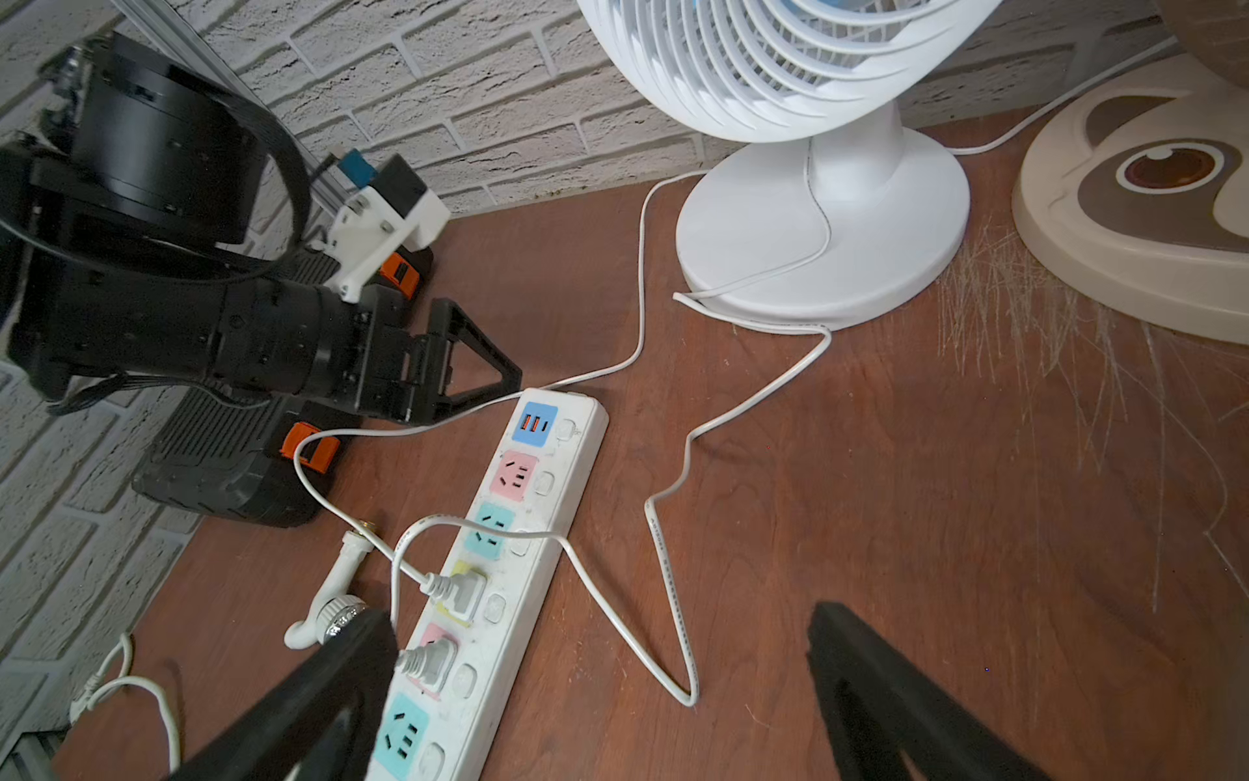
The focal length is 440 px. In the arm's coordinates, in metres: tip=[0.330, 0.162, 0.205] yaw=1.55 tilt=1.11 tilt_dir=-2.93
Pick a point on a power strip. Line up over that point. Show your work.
Power strip: pixel (440, 720)
Going straight down, the gripper lands at: (759, 680)
Offset right in the image ≈ -0.189 m
Offset up in the image ≈ -0.019 m
Image right, in the arm's axes = (cos(yaw), sin(yaw)) = (cos(1.55), sin(1.55)) = (0.021, 1.000)
Image up, in the arm's axes = (-sin(yaw), cos(yaw)) = (-1.000, 0.021)
Move = offset right * image right + offset up * image up = -0.189 * (0.021, 1.000) + (-0.019) * (-1.000, 0.021) = (0.015, -0.189) m
Target = tip + move = (0.330, 0.162) + (0.015, -0.189) = (0.345, -0.027) m
Length of the move = sqrt(0.015^2 + (-0.189)^2) = 0.190 m
Already lined up (within 0.02 m)? 0.190 >= 0.02, so no
